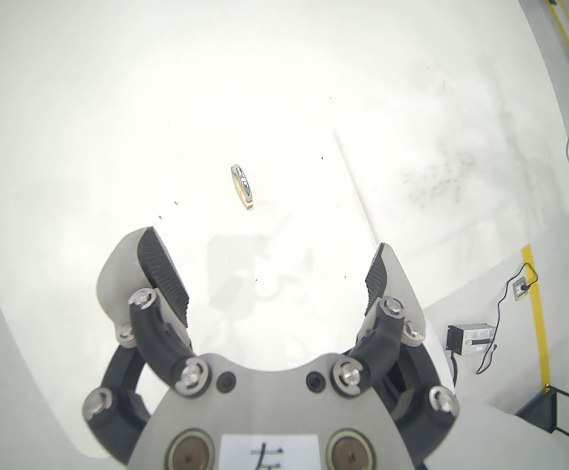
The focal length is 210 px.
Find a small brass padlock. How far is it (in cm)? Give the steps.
Pixel: (241, 187)
Opposite edges: (234, 164), (249, 208)
Size in pixels = sqrt((249 - 234)^2 + (208 - 164)^2) = 46 px
Physical size: about 5.1 cm
Depth = focal length * physical size / size in pixels = 210 * 5.1 / 46 = 23.3 cm
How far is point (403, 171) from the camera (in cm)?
29.4
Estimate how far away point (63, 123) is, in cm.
21.7
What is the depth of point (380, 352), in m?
0.064
